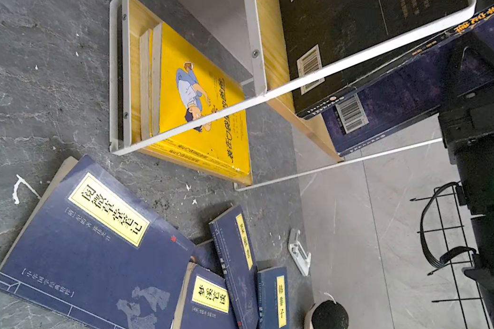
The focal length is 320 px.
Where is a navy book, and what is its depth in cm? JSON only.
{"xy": [97, 256], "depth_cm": 32.2}
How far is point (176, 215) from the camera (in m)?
0.465
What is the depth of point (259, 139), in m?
0.767
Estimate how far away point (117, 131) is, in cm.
39.9
